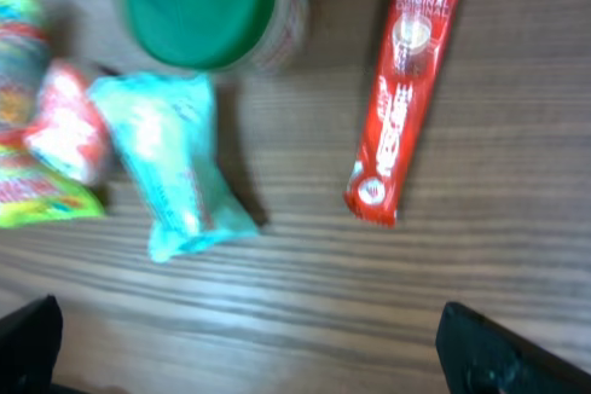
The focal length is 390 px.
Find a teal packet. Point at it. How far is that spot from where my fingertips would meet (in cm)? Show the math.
Where the fingertips would meet: pixel (248, 319), depth ≈ 9.5 cm
Teal packet: pixel (157, 109), depth ≈ 22.7 cm
Forward = object depth - fingertip depth = 22.7 - 9.5 = 13.2 cm
Right of the fingertips ≈ -5.3 cm
Down from the fingertips ≈ -7.3 cm
Distance = sqrt(forward^2 + right^2 + down^2) = sqrt(13.2^2 + (-5.3)^2 + (-7.3)^2) = 16.0 cm
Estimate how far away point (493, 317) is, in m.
0.216
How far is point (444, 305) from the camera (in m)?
0.225
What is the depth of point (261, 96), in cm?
24.2
